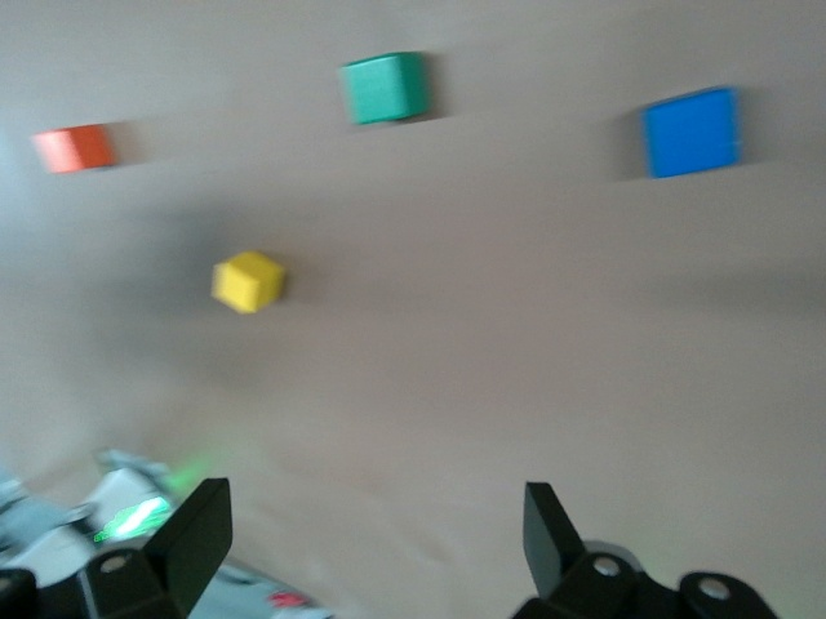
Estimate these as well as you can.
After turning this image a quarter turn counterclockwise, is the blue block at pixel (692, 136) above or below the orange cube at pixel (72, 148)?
above

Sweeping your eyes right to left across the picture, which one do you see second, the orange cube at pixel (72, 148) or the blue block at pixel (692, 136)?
the orange cube

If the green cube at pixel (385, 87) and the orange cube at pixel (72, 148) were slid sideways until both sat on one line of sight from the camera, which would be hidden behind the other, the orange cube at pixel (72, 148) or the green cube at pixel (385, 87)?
the orange cube

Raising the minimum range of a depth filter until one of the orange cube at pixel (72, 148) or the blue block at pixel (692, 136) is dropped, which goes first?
the blue block

